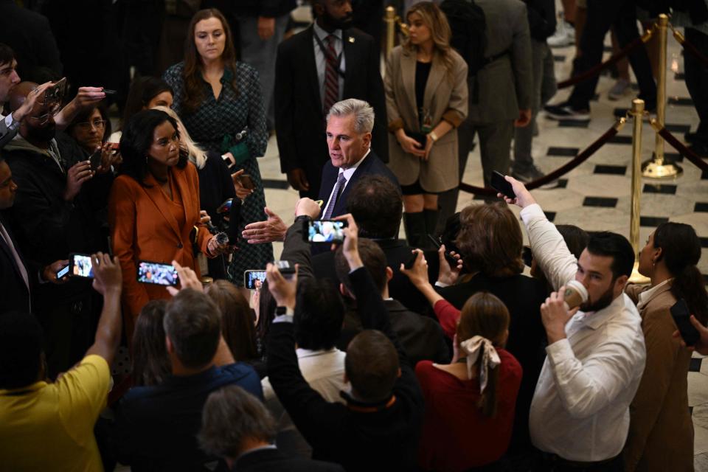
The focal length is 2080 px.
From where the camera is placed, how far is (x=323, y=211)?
10.8 m

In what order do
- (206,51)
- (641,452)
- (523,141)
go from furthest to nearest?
(523,141) > (206,51) > (641,452)

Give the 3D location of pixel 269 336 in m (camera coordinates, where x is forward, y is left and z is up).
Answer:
(7.29, 0.30, -0.35)

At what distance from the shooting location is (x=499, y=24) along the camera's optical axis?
14.3m

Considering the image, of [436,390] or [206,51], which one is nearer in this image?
[436,390]

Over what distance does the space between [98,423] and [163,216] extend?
1187 mm

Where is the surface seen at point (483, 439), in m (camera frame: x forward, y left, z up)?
(7.57, -0.47, -0.74)

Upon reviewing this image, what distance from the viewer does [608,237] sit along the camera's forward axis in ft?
26.5

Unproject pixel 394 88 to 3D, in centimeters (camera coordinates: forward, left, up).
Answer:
(1355, -27, 96)

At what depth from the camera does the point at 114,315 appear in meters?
7.79

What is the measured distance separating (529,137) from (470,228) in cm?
820

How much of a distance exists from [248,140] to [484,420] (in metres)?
5.20

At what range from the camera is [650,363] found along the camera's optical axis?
8.50 m

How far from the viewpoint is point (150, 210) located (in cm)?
975

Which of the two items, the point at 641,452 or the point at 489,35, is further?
the point at 489,35

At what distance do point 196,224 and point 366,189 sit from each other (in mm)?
1671

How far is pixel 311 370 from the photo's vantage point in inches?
285

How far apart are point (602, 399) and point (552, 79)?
10542 millimetres

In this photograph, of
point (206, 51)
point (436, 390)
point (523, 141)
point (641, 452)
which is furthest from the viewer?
point (523, 141)

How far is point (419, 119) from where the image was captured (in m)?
13.5

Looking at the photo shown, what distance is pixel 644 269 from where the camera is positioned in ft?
29.6

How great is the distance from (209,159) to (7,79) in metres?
1.11
